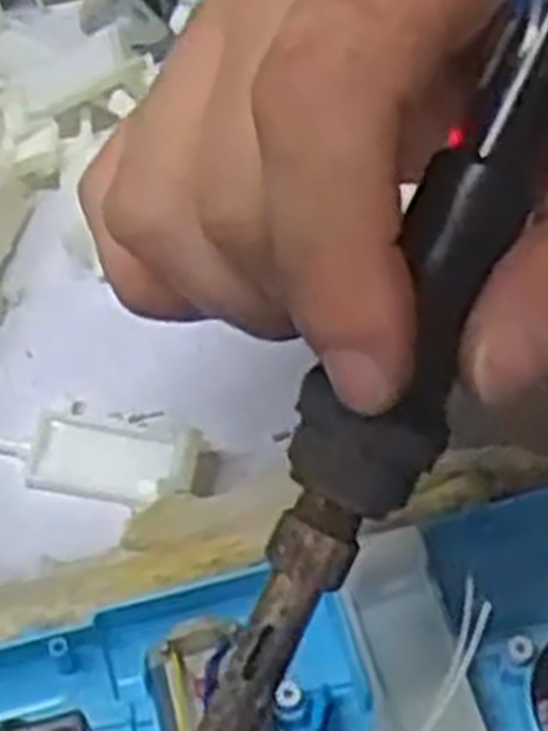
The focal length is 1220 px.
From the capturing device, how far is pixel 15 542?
28.4cm

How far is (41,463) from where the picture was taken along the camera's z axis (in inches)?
11.47

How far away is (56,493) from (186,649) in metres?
0.079

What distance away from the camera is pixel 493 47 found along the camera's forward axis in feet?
0.590

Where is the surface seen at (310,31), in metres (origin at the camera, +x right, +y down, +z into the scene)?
(0.005, -0.043, 0.157)

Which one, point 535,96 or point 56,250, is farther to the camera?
point 56,250

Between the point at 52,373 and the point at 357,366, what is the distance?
0.159m

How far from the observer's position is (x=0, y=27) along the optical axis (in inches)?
14.51

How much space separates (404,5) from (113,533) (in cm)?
16.5

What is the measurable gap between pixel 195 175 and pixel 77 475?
124 mm

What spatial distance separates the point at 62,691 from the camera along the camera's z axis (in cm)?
23.1

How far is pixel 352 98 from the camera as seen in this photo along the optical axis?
15.5 cm

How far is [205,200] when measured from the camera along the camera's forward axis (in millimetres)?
183

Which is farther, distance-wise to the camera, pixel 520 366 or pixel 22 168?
pixel 22 168

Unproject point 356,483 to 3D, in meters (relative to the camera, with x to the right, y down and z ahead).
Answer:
(0.012, 0.017, 0.175)

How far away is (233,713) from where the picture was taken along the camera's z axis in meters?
0.181

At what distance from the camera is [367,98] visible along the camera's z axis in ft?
0.507

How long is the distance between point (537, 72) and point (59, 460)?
15.9 cm

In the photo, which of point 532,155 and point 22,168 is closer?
point 532,155

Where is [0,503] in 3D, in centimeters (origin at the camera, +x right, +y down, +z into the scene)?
(-6.4, 3.2, 28.9)
